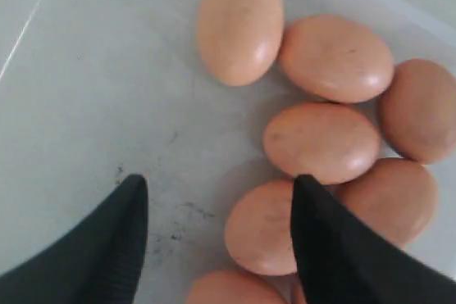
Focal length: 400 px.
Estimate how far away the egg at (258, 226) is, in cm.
18.4
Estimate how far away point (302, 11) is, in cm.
23.3
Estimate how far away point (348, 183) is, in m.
0.210
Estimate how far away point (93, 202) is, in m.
0.217
